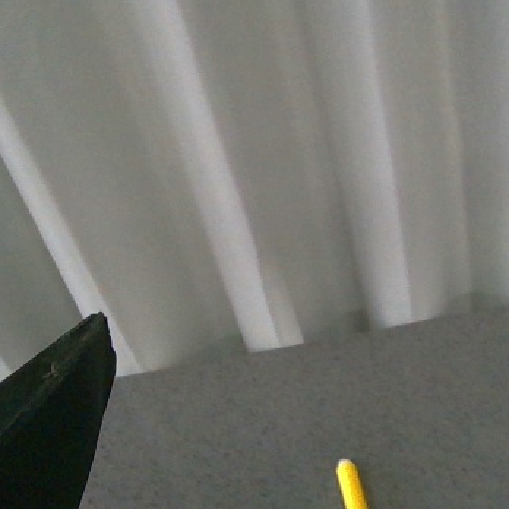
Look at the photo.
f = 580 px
In 3D, how far are the fingertips from the yellow marker?
0.404 m
